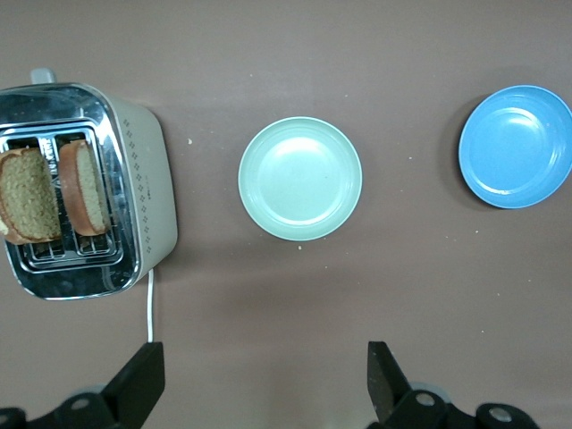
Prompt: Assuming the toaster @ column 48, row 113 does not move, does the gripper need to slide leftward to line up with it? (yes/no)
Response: yes

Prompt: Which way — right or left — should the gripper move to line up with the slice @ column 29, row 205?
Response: left

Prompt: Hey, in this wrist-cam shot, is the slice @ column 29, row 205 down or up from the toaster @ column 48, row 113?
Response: down

